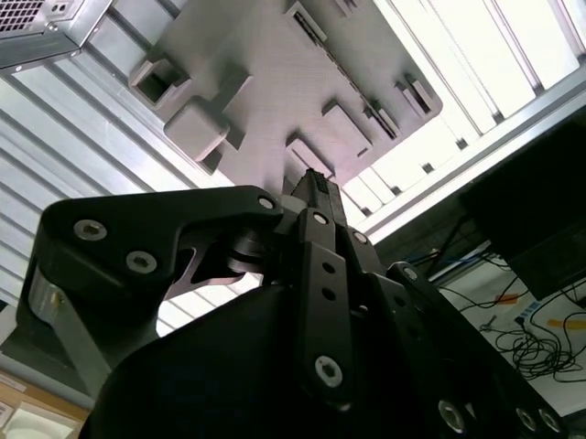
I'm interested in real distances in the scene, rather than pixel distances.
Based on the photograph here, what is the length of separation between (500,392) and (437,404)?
23mm

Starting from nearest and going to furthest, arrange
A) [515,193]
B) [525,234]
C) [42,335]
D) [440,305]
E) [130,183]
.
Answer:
[42,335], [440,305], [130,183], [525,234], [515,193]

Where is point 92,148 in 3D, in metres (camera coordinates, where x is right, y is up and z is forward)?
(-0.207, 0.072, 0.375)

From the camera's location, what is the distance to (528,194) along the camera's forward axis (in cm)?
110.4

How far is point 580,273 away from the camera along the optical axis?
1.018 metres

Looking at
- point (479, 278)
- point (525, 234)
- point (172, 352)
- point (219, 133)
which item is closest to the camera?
point (172, 352)

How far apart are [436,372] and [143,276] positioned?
0.064m

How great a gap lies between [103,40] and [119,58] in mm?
18

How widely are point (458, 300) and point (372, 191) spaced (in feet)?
3.921

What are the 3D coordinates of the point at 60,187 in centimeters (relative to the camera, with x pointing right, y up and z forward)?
(-25.7, 3.4, 40.0)

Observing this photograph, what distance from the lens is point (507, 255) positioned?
1.054 m

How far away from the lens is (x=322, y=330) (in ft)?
0.243

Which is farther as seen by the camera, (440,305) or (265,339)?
(440,305)

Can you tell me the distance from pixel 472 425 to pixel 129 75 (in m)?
0.368

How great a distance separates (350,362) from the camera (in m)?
0.071

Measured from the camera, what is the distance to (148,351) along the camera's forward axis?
60 mm

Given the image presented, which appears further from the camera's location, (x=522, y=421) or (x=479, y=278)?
(x=479, y=278)

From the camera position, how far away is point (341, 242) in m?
0.122

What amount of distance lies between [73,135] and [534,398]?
41.9 cm

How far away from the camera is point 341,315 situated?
0.080 meters

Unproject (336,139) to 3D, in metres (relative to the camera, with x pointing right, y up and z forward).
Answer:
(0.044, 0.076, 0.355)

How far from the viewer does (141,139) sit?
369 mm

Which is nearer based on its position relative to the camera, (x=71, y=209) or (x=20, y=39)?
(x=71, y=209)
